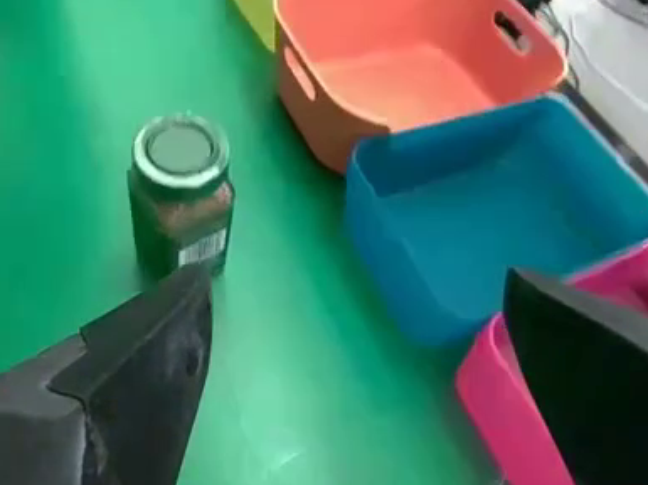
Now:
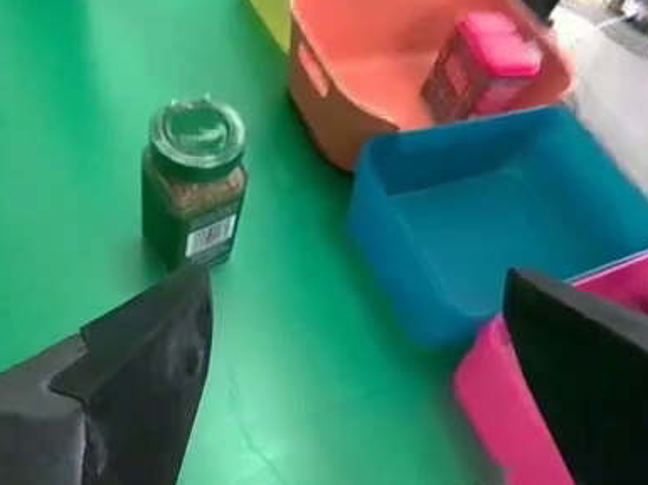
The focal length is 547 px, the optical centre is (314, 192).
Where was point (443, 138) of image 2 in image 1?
[435, 136]
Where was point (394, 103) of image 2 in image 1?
[384, 102]
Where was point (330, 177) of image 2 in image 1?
[324, 179]
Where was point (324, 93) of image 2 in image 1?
[312, 96]
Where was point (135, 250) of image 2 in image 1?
[129, 266]
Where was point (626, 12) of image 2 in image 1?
out of view
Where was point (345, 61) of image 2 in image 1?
[333, 61]
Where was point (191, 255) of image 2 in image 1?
[184, 266]
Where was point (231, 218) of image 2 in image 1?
[222, 231]
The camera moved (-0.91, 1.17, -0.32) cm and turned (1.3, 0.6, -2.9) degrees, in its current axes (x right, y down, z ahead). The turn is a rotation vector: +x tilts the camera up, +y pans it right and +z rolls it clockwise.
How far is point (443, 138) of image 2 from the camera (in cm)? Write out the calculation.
Match in image 1: (435, 136)
Lens distortion: small
With the camera's turn undone = (435, 136) rotated by (-1.3, -0.6, 2.9) degrees = (431, 155)
Shift in y = 155 − 138 = 17 px
Pixels from centre = 155 − 192 = -37 px
Depth = (focal length × move down − pixels from centre × move ahead) ÷ shift = (547 × 1.17 − (-37) × (-0.32)) ÷ 17 = (639.99 − 11.84) ÷ 17 = 628.15 ÷ 17 = 36.9 cm
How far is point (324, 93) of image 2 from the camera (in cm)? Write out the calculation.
Match in image 1: (312, 96)
Lens distortion: small
With the camera's turn undone = (312, 96) rotated by (-1.3, -0.6, 2.9) degrees = (311, 109)
Shift in y = 109 − 93 = 16 px
Pixels from centre = 109 − 192 = -83 px
Depth = (focal length × move down − pixels from centre × move ahead) ÷ shift = (547 × 1.17 − (-83) × (-0.32)) ÷ 16 = (639.99 − 26.56) ÷ 16 = 613.43 ÷ 16 = 38.3 cm
